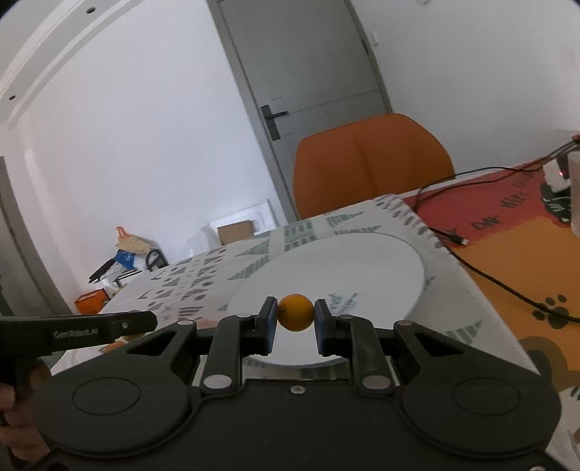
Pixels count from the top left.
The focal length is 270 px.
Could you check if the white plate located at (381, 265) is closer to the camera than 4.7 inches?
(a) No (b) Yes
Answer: (a) No
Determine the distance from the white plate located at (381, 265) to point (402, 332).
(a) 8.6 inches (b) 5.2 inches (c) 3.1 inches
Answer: (a) 8.6 inches
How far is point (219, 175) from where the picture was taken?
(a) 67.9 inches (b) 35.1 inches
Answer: (a) 67.9 inches
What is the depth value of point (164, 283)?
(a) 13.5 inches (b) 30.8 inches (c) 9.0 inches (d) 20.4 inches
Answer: (d) 20.4 inches
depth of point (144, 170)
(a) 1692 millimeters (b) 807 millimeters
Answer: (a) 1692 millimeters
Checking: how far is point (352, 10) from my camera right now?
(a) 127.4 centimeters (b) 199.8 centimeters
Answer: (a) 127.4 centimeters
